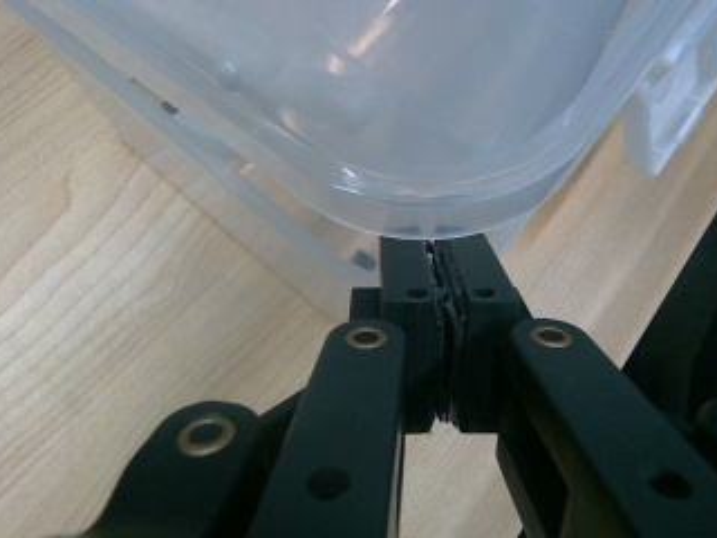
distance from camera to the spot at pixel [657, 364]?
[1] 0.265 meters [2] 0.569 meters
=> [1]
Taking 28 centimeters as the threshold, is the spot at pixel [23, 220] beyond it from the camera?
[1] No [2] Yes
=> [1]
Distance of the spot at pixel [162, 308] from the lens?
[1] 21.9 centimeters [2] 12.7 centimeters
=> [1]
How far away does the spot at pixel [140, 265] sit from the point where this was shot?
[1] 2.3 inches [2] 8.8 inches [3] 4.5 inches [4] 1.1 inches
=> [2]
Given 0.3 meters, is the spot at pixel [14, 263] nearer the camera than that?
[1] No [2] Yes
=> [2]
